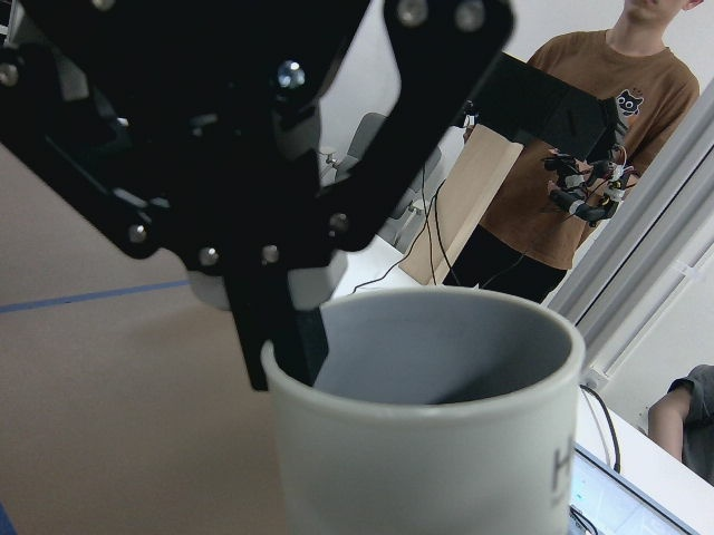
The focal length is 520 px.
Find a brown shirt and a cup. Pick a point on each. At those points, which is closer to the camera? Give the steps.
Brown shirt: at (655, 88), depth ≈ 136.2 cm
Cup: at (432, 426), depth ≈ 10.6 cm
Depths: 10.6 < 136.2
Answer: cup
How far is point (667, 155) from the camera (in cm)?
42.1
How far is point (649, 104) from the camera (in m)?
1.369
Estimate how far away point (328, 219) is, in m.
0.122
